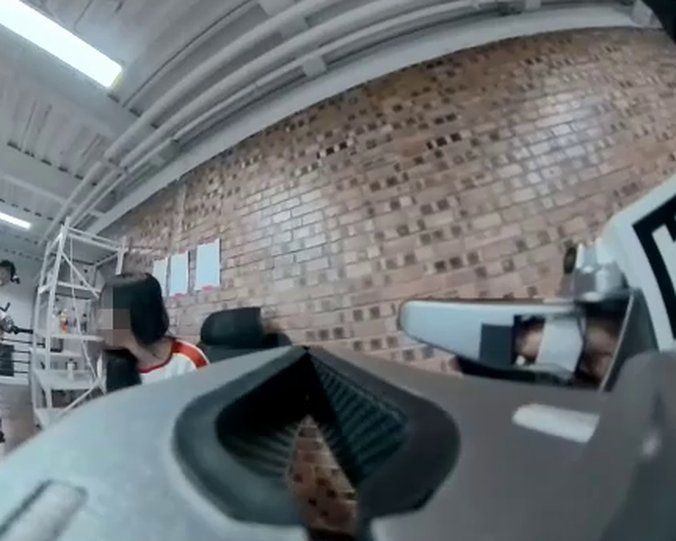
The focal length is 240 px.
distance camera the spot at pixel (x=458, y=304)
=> 12.4 centimetres
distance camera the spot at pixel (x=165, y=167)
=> 164.2 centimetres
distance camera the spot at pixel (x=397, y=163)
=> 97.8 centimetres
